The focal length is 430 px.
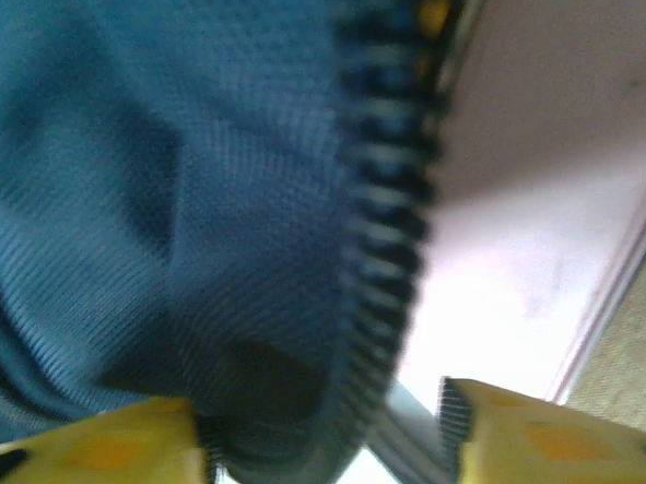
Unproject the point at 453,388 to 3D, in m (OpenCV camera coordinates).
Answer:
(0.026, 0.029, 0.084)

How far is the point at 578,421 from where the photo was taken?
70mm

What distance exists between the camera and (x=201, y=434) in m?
0.079

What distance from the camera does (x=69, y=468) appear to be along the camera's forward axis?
0.060 metres

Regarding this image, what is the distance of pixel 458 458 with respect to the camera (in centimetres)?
8.2

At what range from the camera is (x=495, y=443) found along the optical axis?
0.066 m

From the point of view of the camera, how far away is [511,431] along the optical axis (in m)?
0.067

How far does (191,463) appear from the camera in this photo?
7.4cm

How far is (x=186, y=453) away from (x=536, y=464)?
0.177ft

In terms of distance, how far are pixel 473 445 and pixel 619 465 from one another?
22mm

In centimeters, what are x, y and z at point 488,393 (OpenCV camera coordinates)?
(3.1, 2.9, 8.1)

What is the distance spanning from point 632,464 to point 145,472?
0.066 metres

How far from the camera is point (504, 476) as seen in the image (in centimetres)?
6.2

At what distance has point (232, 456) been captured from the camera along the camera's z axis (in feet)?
0.307

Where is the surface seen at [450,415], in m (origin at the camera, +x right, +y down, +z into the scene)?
(0.026, 0.035, 0.086)
